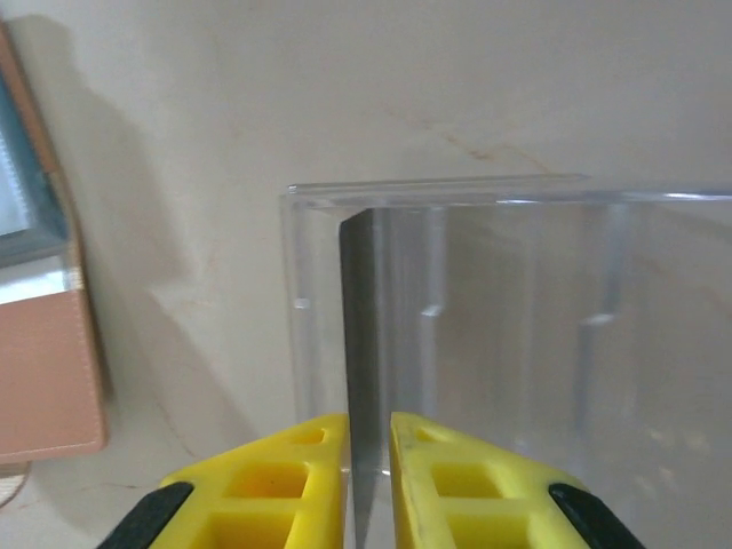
So how far away from us is pixel 590,158 in this picture?
13.0cm.
When you look at this photo, can you tell me which of the two, pixel 315,246 or pixel 177,523, is positioned farther away from the camera that took it?
Pixel 315,246.
Determine the distance from pixel 84,439 to pixel 315,246.
10.8cm.
Compared with pixel 84,439, is pixel 325,60 farther from the camera? Return a boolean.
False
